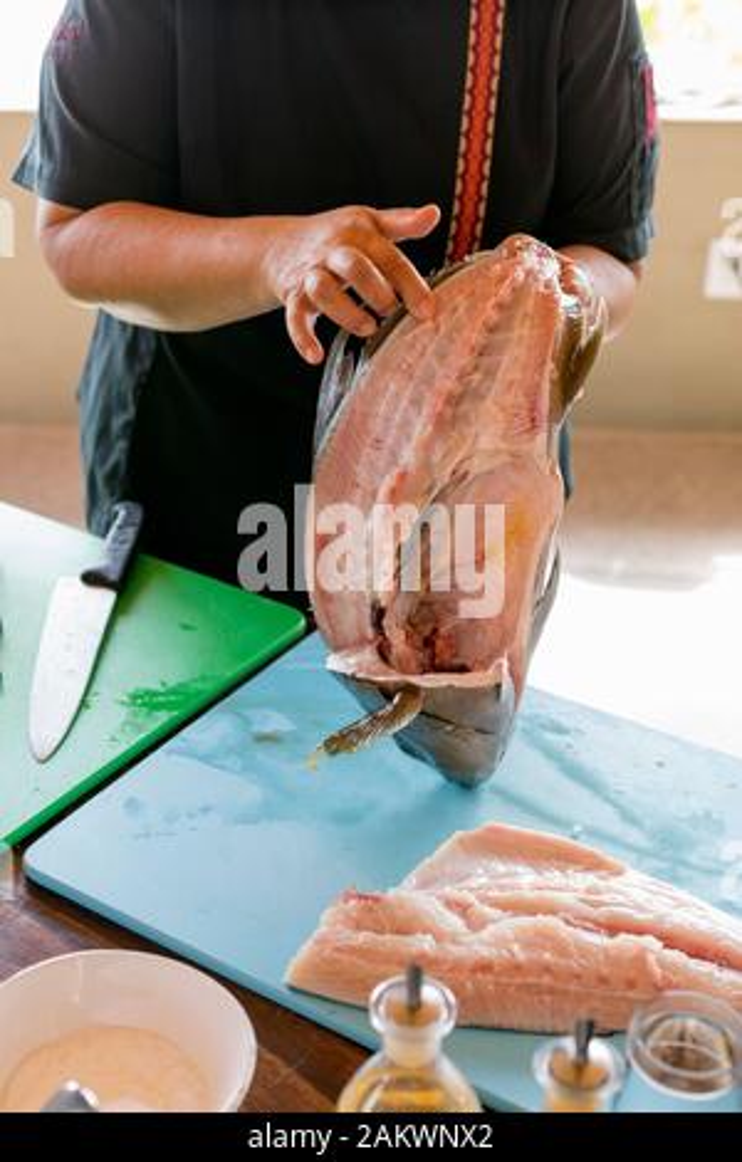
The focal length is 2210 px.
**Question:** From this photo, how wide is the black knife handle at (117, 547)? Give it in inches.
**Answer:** 1.0 inches

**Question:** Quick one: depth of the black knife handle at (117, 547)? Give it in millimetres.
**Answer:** 2166 millimetres

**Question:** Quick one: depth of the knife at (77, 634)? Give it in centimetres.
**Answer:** 205.3 centimetres

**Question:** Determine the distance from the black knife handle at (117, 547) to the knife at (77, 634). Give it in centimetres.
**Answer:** 14.1 centimetres

